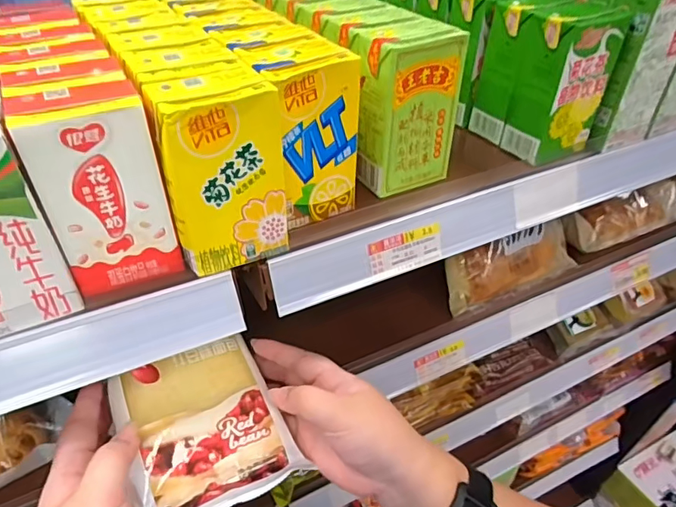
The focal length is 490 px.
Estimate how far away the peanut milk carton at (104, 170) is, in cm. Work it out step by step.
Edges: (64, 81), (123, 288)
Physical size: about 12.6 cm
Apparent size = sqrt((123 - 64)^2 + (288 - 81)^2) = 215 px
Distance = focal length * physical size / apparent size = 490 * 12.6 / 215 = 28.7 cm
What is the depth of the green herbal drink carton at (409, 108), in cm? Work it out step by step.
Edges: (408, 20), (418, 188)
Physical size: about 12.7 cm
Apparent size = sqrt((418 - 408)^2 + (188 - 20)^2) = 168 px
Distance = focal length * physical size / apparent size = 490 * 12.7 / 168 = 37.0 cm
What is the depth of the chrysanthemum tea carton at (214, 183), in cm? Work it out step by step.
Edges: (201, 73), (250, 262)
Physical size: about 11.9 cm
Apparent size = sqrt((250 - 201)^2 + (262 - 73)^2) = 195 px
Distance = focal length * physical size / apparent size = 490 * 11.9 / 195 = 29.9 cm
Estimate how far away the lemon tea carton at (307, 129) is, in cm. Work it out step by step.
Edges: (300, 41), (341, 213)
Physical size: about 12.0 cm
Apparent size = sqrt((341 - 300)^2 + (213 - 41)^2) = 177 px
Distance = focal length * physical size / apparent size = 490 * 12.0 / 177 = 33.2 cm
